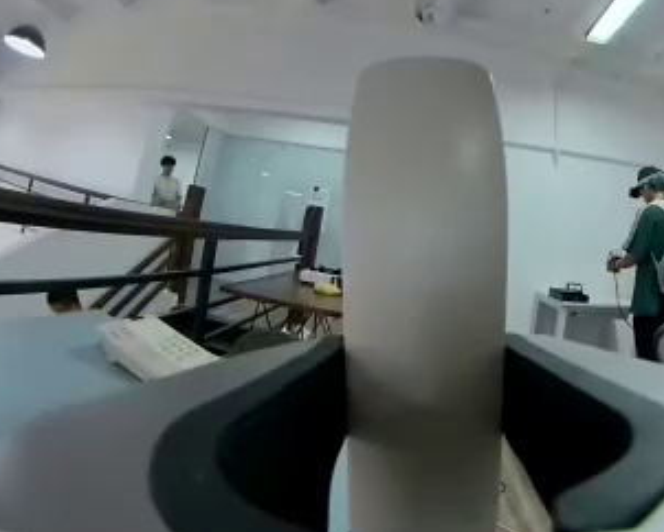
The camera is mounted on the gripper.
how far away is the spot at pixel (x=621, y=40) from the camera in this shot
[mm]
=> The camera is 1903 mm from the spot at pixel (x=621, y=40).
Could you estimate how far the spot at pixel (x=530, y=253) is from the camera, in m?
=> It's 2.816 m away.
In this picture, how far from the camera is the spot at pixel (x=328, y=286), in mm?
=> Its depth is about 1888 mm.
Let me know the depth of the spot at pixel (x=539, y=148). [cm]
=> I'd estimate 261.8 cm.
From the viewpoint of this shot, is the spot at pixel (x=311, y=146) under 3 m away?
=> no
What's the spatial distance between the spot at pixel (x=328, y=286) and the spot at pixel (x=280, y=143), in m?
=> Around 3.760 m.
